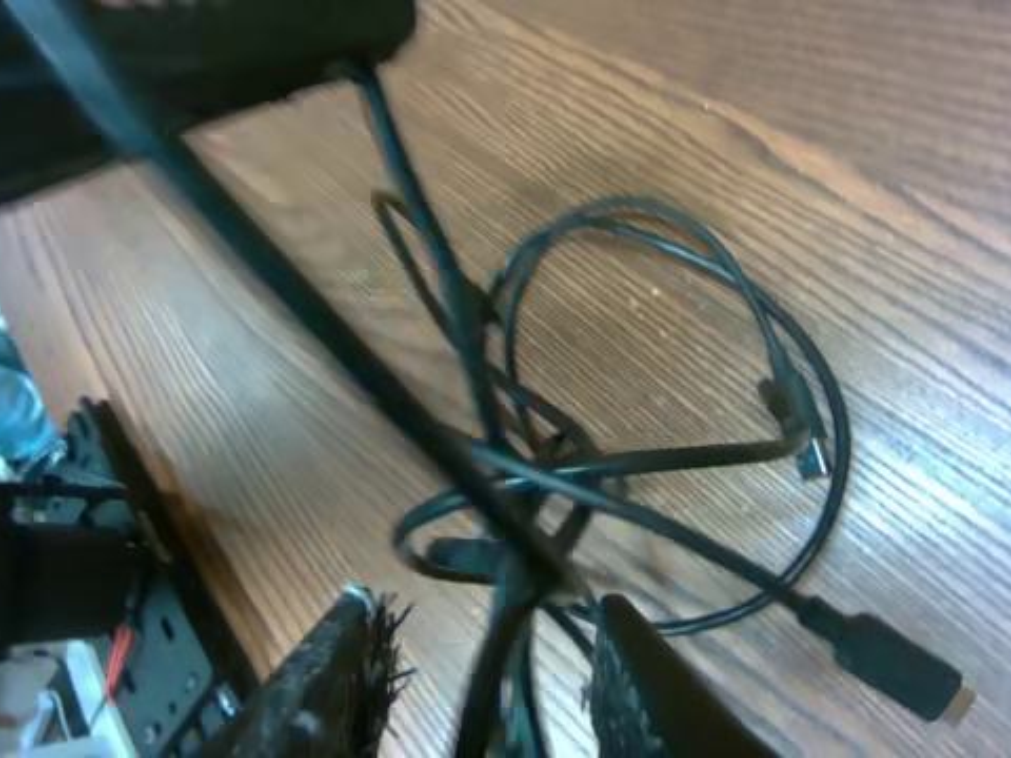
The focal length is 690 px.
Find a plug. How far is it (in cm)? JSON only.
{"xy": [877, 653], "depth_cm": 22.3}
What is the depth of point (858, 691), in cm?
22.8
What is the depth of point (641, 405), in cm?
29.0
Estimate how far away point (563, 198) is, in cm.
33.5
